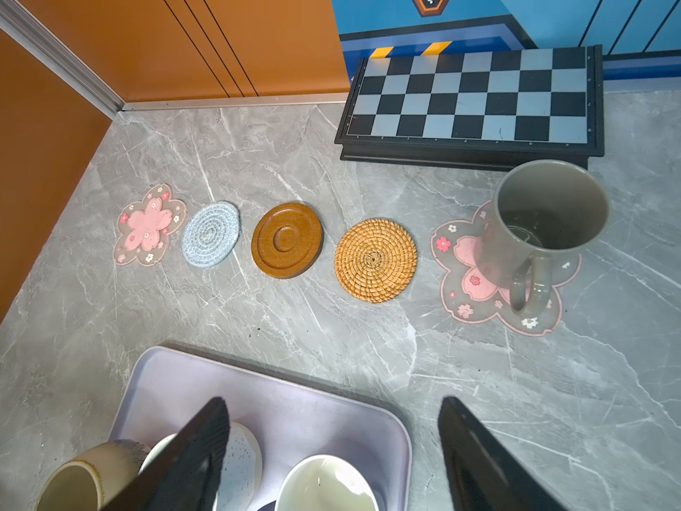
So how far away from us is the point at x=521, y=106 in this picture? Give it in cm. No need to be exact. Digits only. 36
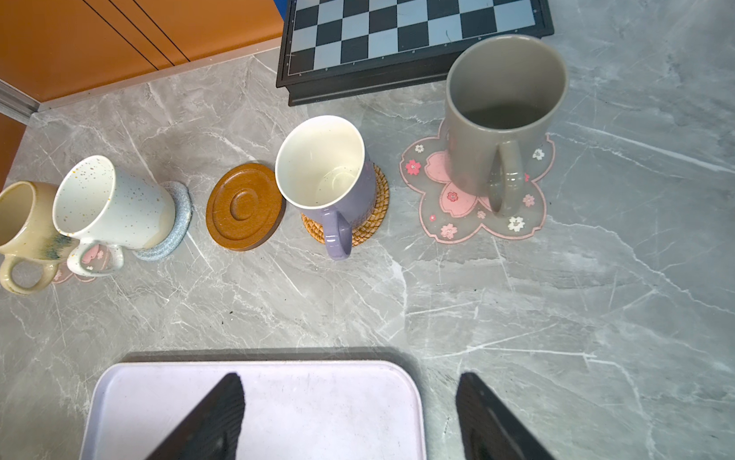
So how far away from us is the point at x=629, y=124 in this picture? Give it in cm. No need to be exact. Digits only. 31
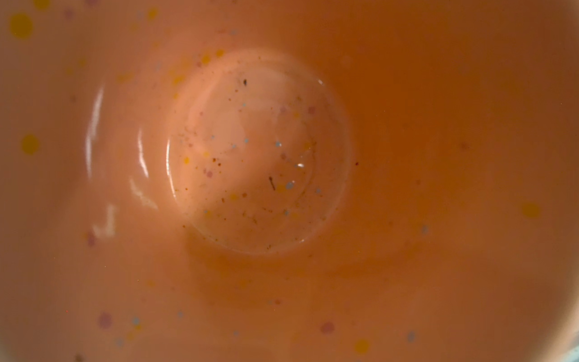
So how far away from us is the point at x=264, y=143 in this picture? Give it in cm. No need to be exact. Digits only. 12
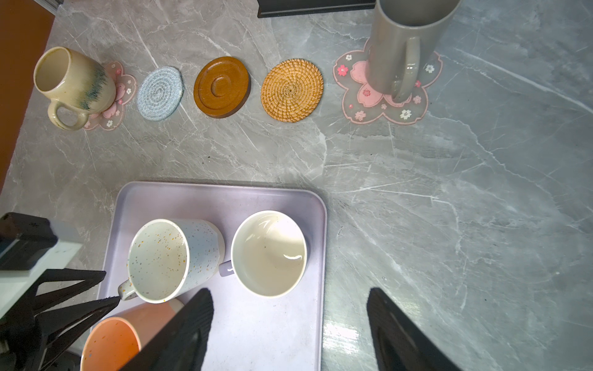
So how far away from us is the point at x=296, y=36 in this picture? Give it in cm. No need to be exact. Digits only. 37
